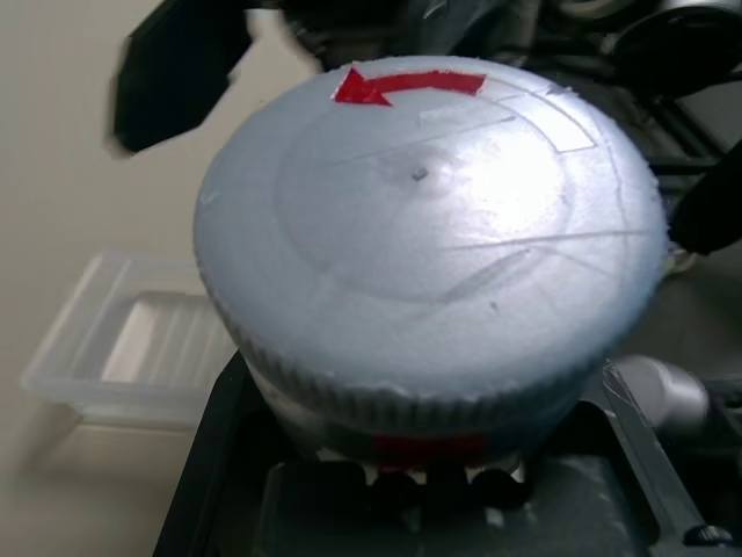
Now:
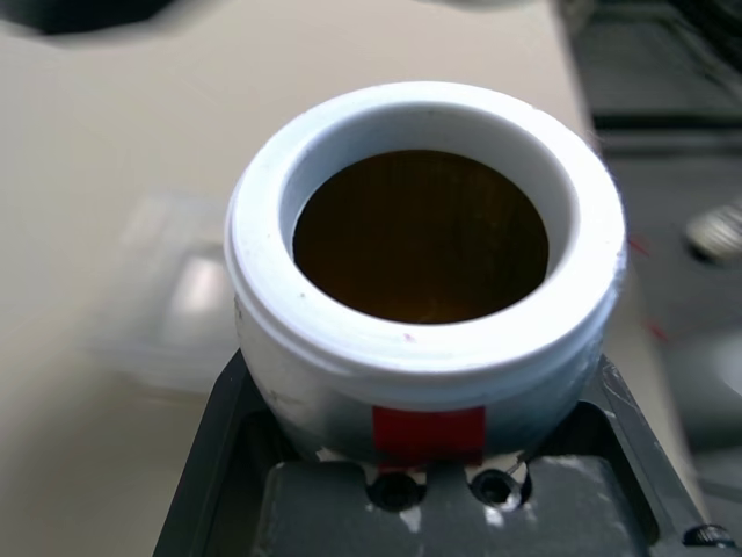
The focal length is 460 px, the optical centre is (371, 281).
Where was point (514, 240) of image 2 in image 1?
moved
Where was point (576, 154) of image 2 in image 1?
moved
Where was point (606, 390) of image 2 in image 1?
on the gripper
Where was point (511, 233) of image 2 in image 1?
moved
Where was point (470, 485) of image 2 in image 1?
on the gripper
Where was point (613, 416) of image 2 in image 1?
on the gripper
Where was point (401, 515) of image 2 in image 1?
on the gripper
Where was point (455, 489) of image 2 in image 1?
on the gripper
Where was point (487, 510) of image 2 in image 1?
on the gripper
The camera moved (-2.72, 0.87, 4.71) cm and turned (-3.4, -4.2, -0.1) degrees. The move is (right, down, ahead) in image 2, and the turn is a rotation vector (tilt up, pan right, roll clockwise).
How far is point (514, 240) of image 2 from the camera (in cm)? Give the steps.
In image 1: it moved, so can't triangulate
Estimated depth ≈ 8.5 cm
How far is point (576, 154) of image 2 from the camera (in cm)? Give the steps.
In image 1: it moved, so can't triangulate
Estimated depth ≈ 7.0 cm
